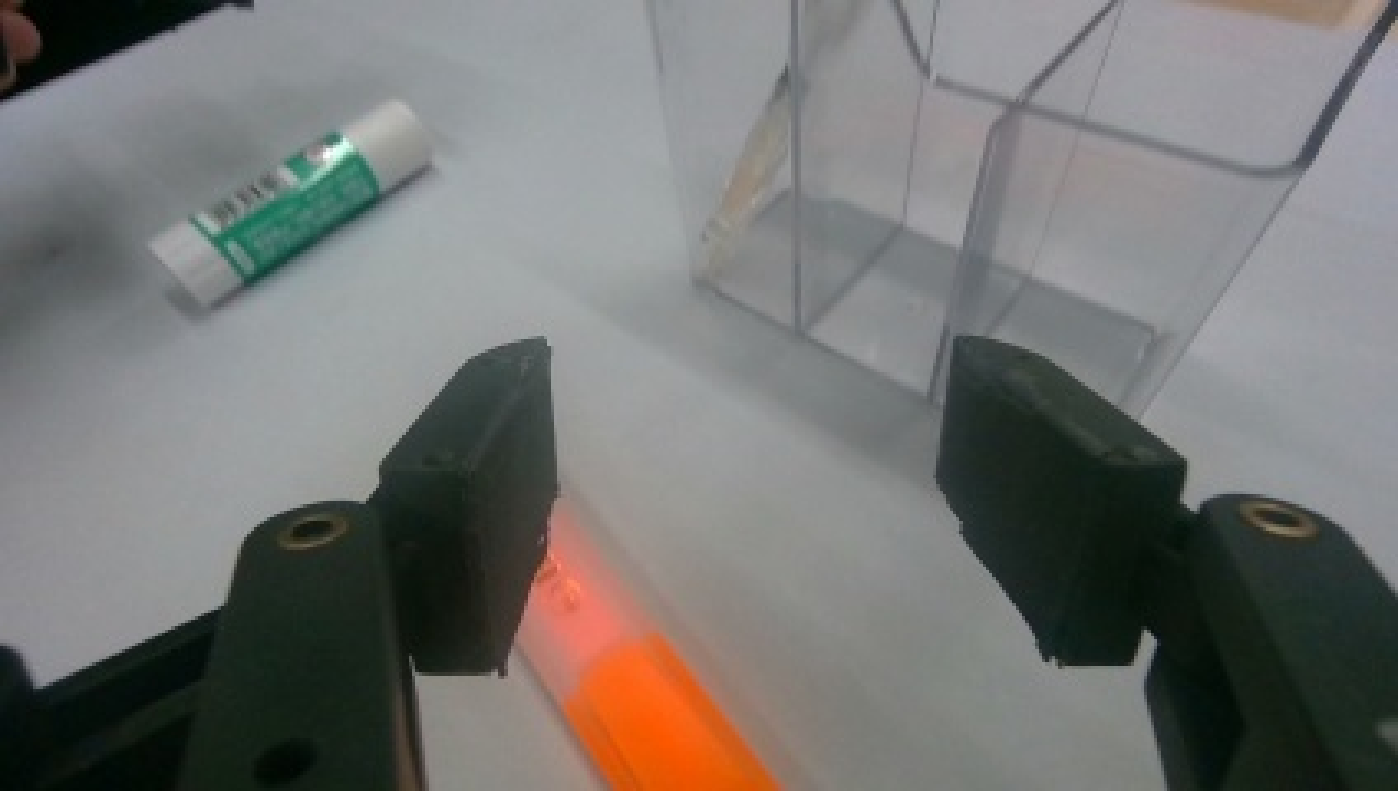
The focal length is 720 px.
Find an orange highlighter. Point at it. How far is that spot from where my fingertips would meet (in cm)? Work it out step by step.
Where the fingertips would meet: at (754, 437), depth: about 11.2 cm
Orange highlighter: at (661, 743), depth: about 13.1 cm
Ahead = object depth - fingertip depth = 13.1 - 11.2 = 1.9 cm
Right of the fingertips: about -1.6 cm
Down from the fingertips: about 5.7 cm
Distance = sqrt(ahead^2 + right^2 + down^2) = sqrt(1.9^2 + (-1.6)^2 + 5.7^2) = 6.2 cm
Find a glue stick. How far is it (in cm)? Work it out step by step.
Location: (298, 202)
Edges: (175, 276), (421, 128)
Apparent size = sqrt((421 - 175)^2 + (276 - 128)^2) = 287 px
True size: about 9.5 cm
Depth = focal length * true size / apparent size = 720 * 9.5 / 287 = 23.8 cm
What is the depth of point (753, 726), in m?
0.144
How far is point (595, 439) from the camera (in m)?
0.191
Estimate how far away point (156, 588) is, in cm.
17.8
